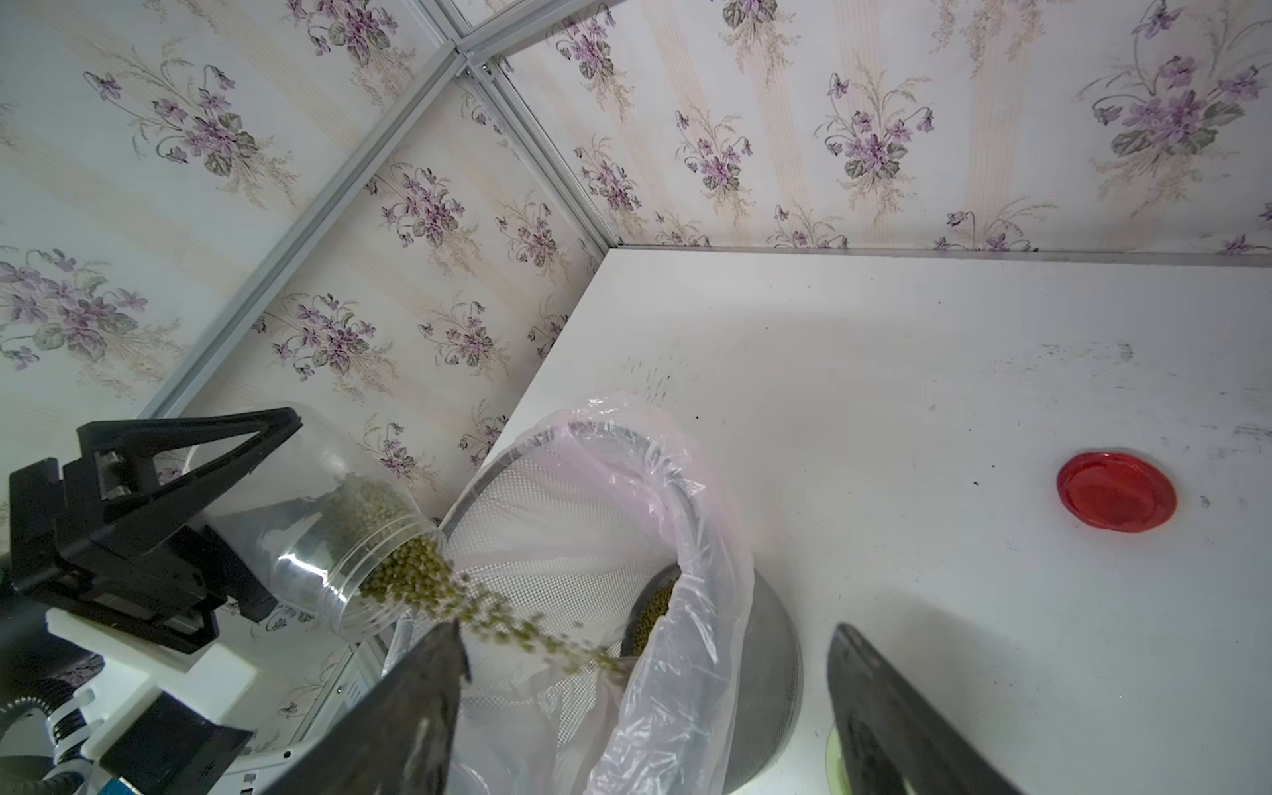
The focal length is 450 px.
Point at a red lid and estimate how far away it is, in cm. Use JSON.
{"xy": [1115, 489], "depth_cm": 36.1}
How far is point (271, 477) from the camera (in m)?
0.231
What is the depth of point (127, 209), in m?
0.470
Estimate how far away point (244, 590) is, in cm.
23.4
